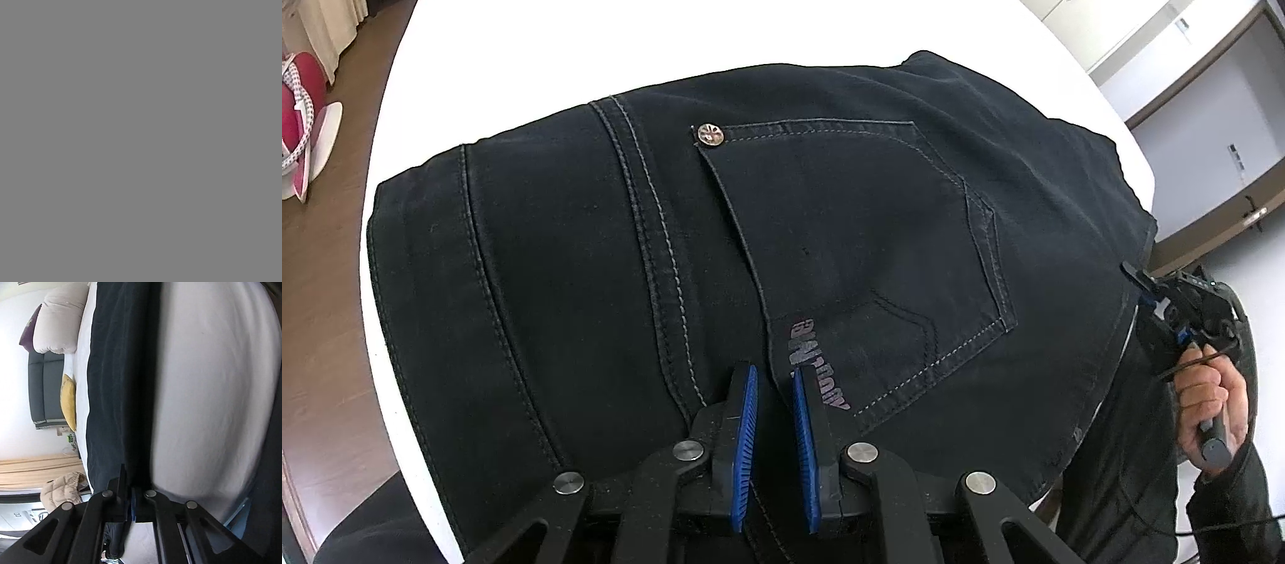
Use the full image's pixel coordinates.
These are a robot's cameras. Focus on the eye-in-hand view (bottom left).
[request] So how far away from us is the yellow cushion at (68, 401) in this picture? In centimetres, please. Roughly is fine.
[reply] The yellow cushion at (68, 401) sits about 99 centimetres away.
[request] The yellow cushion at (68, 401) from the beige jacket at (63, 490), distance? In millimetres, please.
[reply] They're about 1103 millimetres apart.
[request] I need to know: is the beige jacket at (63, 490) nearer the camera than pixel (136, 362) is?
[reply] no
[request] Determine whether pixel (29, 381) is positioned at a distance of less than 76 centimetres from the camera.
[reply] no
